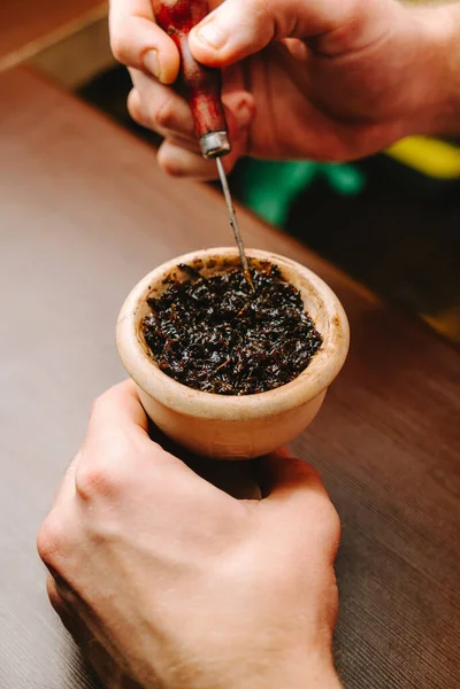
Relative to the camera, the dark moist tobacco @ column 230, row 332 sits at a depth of 0.32m.
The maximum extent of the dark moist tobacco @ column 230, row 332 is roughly 0.06m.
